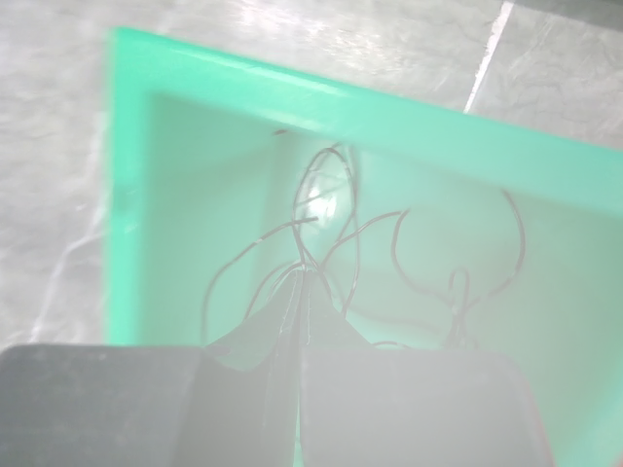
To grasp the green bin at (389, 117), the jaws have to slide right.
